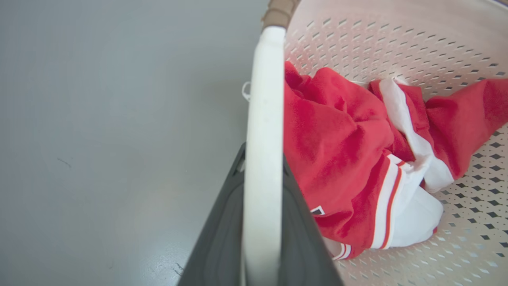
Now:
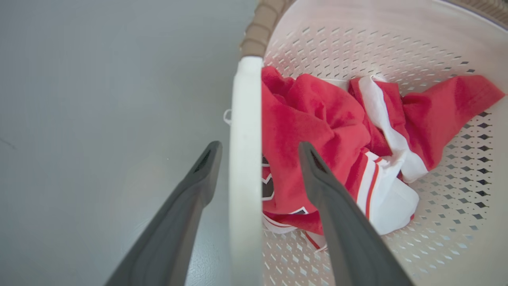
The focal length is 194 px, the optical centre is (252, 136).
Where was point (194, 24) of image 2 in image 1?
[192, 64]
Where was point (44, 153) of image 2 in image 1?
[82, 162]
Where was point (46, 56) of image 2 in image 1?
[85, 91]
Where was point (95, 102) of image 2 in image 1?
[121, 124]
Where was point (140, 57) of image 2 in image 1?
[153, 89]
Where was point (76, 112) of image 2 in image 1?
[107, 131]
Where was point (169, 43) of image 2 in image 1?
[174, 79]
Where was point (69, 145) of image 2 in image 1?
[101, 155]
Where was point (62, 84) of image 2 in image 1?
[97, 111]
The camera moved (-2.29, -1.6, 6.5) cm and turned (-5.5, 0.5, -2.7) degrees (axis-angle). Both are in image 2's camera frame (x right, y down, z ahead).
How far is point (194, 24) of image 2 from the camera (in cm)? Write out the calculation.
In image 1: (192, 64)
Lens distortion: small
With the camera's turn undone = (192, 64) rotated by (5.5, -0.5, 2.7) degrees = (192, 39)
Shift in y = 39 − 24 = 15 px
Pixels from centre = 39 − 136 = -97 px
Depth = (focal length × move down − pixels from centre × move ahead) / shift = (194 × (-1.6) − (-97) × 6.5) / 15 = (-310.4 − (-630.5)) / 15 = 320.1 / 15 = 21.3 cm
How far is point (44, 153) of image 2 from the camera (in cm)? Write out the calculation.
In image 1: (82, 162)
Lens distortion: too large to triangulate
Depth ≈ 17.1 cm
